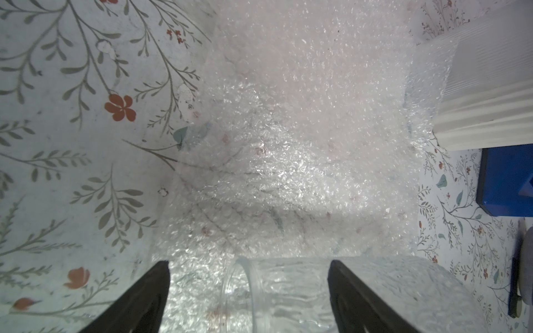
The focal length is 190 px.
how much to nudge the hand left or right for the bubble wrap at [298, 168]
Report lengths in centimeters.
right: 4.1
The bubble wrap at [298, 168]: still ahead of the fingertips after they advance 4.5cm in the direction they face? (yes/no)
yes
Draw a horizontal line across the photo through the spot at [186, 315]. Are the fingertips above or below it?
above
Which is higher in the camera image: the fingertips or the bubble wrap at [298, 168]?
the bubble wrap at [298, 168]
